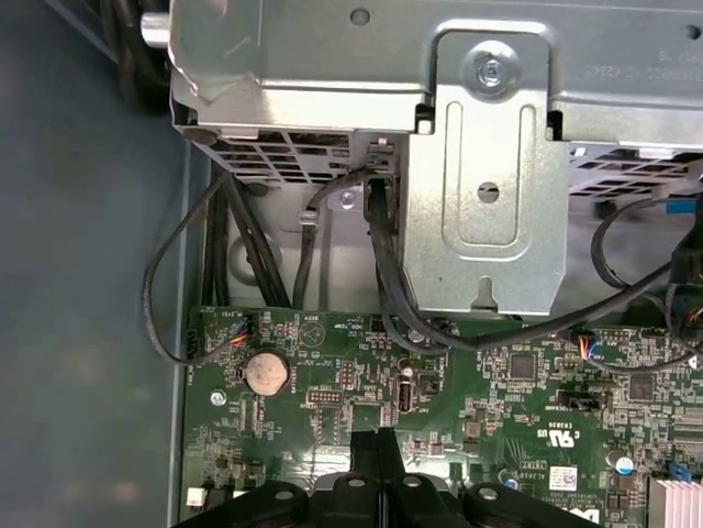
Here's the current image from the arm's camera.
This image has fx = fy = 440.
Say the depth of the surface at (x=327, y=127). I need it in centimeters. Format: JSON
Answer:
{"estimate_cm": 13.3}
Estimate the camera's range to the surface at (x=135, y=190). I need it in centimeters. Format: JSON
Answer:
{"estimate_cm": 16.0}
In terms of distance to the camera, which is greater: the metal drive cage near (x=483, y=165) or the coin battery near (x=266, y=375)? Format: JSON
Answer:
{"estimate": "coin battery"}
